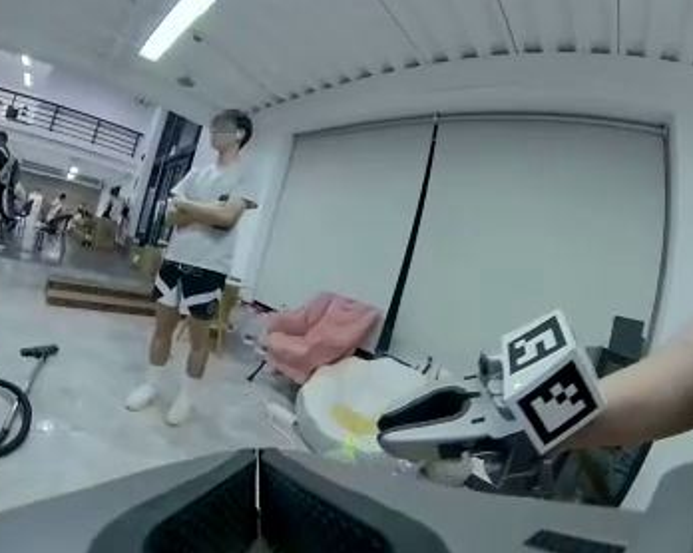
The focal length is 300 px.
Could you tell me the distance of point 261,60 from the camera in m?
2.592

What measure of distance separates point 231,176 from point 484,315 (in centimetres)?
189.7

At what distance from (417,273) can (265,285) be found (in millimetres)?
1750

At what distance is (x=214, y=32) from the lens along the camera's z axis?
2162mm

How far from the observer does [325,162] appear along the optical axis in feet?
10.654

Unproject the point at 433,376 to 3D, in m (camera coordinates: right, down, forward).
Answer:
(0.627, 0.687, 2.105)

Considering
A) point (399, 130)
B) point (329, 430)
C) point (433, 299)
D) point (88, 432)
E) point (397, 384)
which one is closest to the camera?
point (88, 432)

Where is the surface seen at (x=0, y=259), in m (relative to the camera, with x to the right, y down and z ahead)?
(-3.605, -0.293, 1.870)

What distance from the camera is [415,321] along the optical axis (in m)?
2.463

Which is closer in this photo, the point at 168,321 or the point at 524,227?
the point at 168,321

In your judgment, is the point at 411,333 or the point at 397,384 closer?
the point at 397,384

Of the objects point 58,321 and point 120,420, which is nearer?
point 120,420

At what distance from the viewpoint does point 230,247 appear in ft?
4.613

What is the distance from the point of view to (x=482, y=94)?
2.175 m

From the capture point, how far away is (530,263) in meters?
2.083

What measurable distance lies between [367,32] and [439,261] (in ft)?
6.147

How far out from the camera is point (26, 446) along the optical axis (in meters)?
0.632

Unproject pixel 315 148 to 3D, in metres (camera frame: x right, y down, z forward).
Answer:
(-0.300, -1.476, 3.370)

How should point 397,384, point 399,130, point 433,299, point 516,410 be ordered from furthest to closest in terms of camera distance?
1. point 399,130
2. point 433,299
3. point 397,384
4. point 516,410

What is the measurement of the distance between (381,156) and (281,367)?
2.123 meters

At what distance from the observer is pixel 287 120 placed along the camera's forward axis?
3.296 metres

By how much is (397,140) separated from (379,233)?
90.8 cm

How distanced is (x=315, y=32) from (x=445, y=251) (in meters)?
2.046
